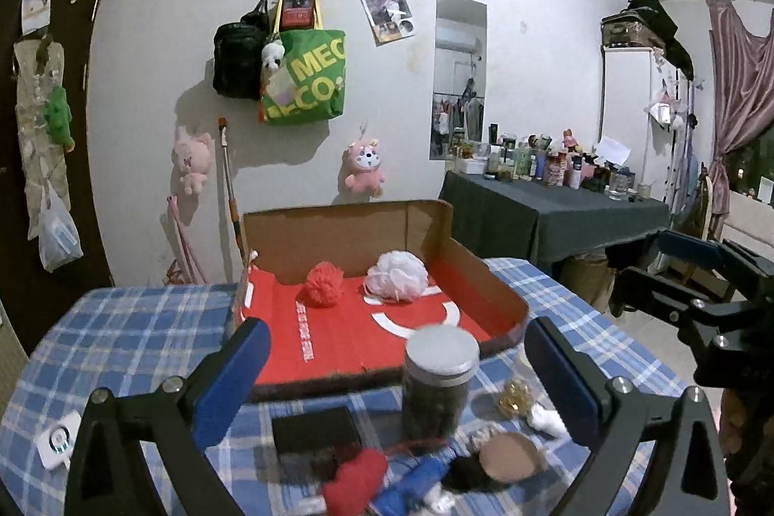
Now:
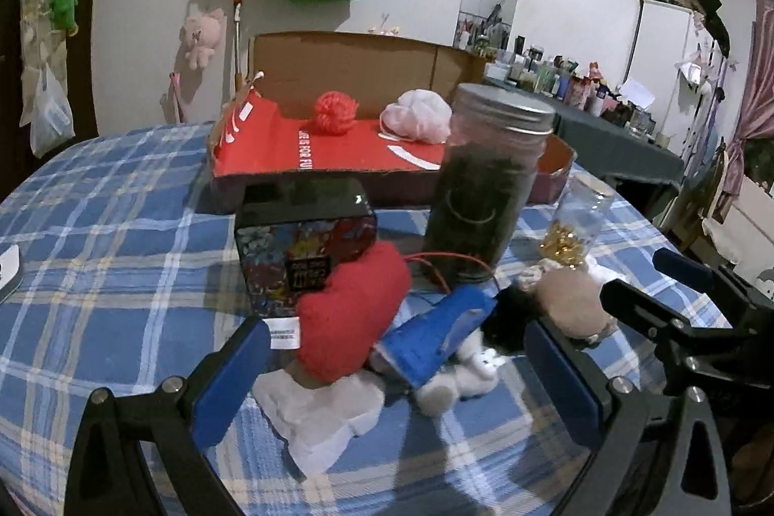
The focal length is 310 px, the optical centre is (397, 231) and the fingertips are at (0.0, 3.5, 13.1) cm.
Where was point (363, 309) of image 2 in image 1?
[359, 491]
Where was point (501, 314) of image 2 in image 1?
[453, 474]
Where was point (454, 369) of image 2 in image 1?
[420, 510]
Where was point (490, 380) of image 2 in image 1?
[443, 515]
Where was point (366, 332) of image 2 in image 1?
[363, 500]
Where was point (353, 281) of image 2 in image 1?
[352, 476]
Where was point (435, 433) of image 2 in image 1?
out of view
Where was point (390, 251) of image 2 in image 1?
[373, 454]
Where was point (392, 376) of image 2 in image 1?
out of view
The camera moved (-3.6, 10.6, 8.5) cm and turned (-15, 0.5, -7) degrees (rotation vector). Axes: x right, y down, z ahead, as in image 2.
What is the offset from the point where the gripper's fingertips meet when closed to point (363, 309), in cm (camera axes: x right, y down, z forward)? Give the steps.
In image 1: (359, 491)
Lens distortion: too large to triangulate
Depth ≈ 13.0 cm
Right of the camera = (x − centre x) × depth ÷ focal length = (363 − 397) × 13.0 ÷ 310 = -1.4 cm
Down from the camera = (y − centre y) × depth ÷ focal length = (309 − 231) × 13.0 ÷ 310 = 3.3 cm
Offset = (right, down, depth) − fingertips = (-1.4, 3.3, 13.0) − (0.0, 3.5, 13.1) = (-1.4, -0.2, -0.1) cm
Between the fingers? yes
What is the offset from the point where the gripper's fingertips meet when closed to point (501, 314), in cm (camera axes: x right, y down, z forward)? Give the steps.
In image 1: (453, 474)
Lens distortion: significant, but it mostly cancels in the depth
With the camera's turn undone = (453, 474) rotated by (15, -0.5, 7) degrees = (421, 367)
Shift in x = 421 − 501 = -80 px
Pixels from centre = 421 − 397 = 24 px
Depth = (focal length × move right − pixels from centre × move ahead) ÷ shift = (310 × (-3.6) − 24 × 8.5) ÷ (-80) = (-1116 − 204) ÷ (-80) = -1320 ÷ (-80) = 16.5 cm
Right of the camera ≈ 5.9 cm
Down from the camera ≈ 4.7 cm
Offset = (right, down, depth) − fingertips = (5.9, 4.7, 16.5) − (0.0, 3.5, 13.1) = (5.9, 1.2, 3.4) cm
Between the fingers? no
